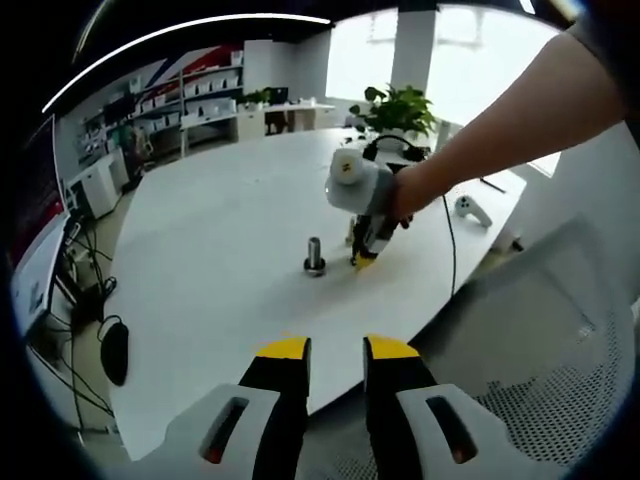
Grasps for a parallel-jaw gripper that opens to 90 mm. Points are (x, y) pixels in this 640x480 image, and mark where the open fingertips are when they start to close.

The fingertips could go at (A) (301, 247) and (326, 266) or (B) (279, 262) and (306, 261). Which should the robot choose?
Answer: A

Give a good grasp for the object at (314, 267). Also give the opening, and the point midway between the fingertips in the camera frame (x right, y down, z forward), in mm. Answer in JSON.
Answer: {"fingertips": [[302, 255], [326, 257]], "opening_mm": 39, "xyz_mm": [-30, 20, 338]}

